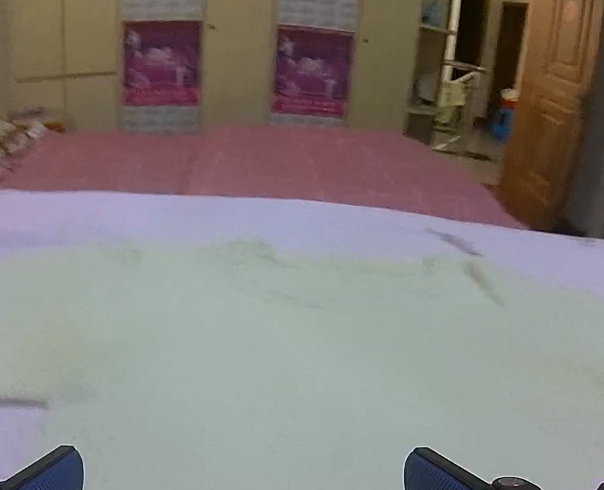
Query: Find the pink cover. Give the pixel, then the depth in cm.
Result: (246,163), 150.8 centimeters
Query: How far does the point at (333,160) lie from the point of view of this shot? Answer in a sentence.
Result: The camera sees the point at (333,160) at a depth of 162.0 centimeters.
Query: What's the depth to the point at (418,408)? Answer in a sentence.
Result: The distance between the lens and the point at (418,408) is 24.5 centimeters.
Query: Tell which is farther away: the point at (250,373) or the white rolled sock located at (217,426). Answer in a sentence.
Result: I don't see any white rolled sock in this image.
